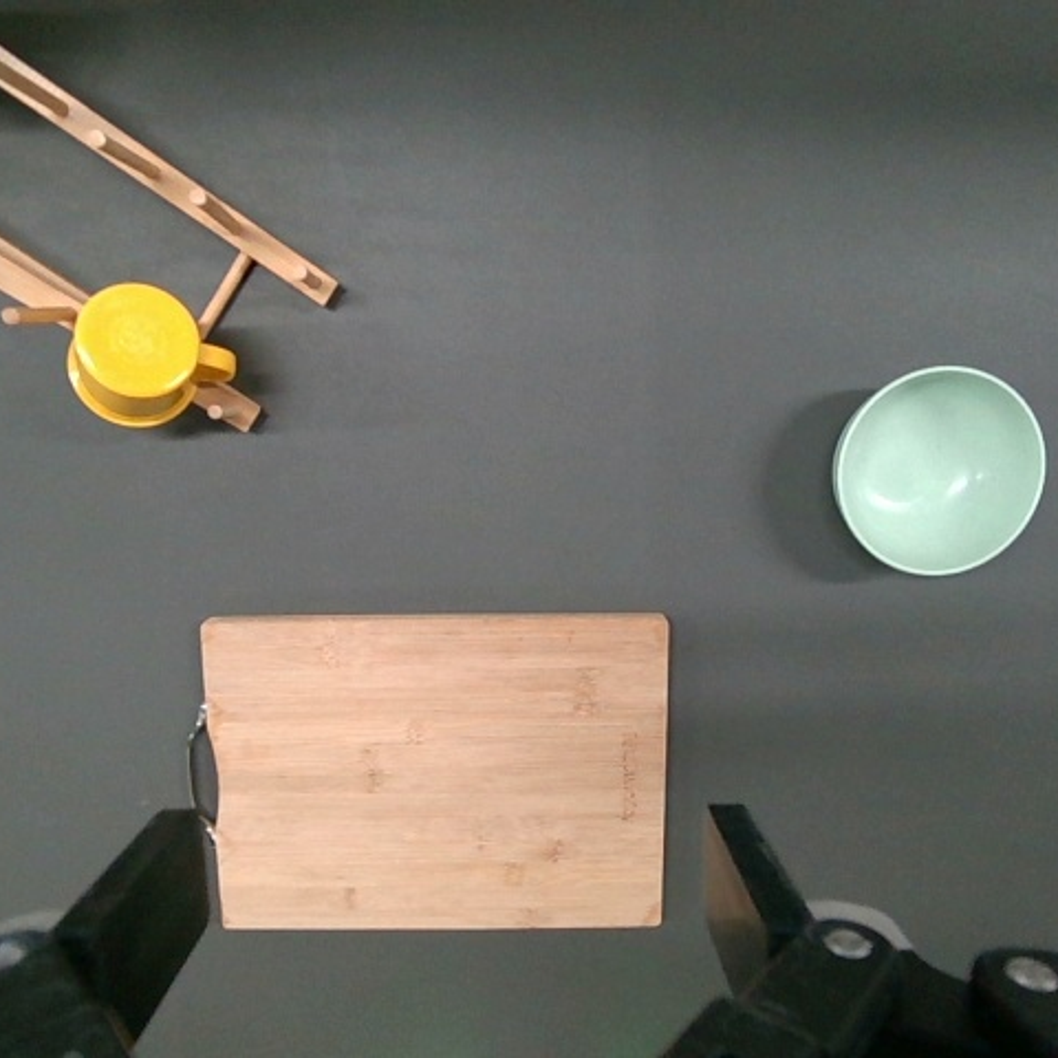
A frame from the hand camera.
**Question:** If an object at the centre and the yellow cup were listed from left to right, would the yellow cup be listed after or before the centre object?
**Answer:** before

**Question:** If you faced the camera, which of your ears, right or left, would be farther from the yellow cup?
**Answer:** left

